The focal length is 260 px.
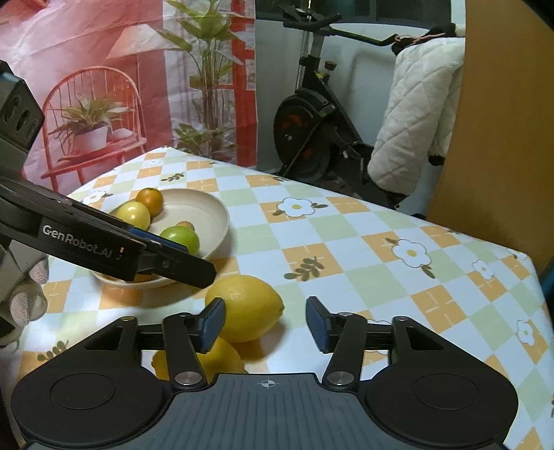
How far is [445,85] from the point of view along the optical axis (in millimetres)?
430

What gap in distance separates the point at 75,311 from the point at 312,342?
0.851 ft

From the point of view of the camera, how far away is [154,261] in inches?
4.79

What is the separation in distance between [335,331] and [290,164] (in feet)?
4.474

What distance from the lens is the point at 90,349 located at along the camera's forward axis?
62 mm

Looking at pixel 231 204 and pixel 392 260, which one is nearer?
pixel 392 260

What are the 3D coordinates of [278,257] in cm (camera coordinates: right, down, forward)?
(1.5, 1.7, 30.0)

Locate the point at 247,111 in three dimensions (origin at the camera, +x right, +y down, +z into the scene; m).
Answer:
(-0.082, -0.582, 1.045)

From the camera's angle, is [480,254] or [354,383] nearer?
[354,383]

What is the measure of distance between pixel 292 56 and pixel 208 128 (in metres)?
0.794

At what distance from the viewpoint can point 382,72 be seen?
3.130 feet

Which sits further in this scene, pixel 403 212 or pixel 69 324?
pixel 403 212

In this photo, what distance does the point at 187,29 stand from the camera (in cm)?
69.7

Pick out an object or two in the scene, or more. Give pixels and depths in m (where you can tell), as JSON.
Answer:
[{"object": "beige plate", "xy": [211, 211], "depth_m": 0.349}, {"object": "exercise bike", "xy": [312, 138], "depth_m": 1.164}, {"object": "green apple", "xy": [182, 239]}, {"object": "checked flowered tablecloth", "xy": [346, 263], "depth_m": 0.290}, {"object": "lemon", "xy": [244, 308], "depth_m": 0.186}, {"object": "white quilted cover", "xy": [416, 121], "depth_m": 0.527}]

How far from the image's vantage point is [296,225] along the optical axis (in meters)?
0.349

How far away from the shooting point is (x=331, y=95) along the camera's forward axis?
0.977m

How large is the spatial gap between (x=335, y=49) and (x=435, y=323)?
1444 millimetres

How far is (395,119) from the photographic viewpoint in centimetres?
58.1
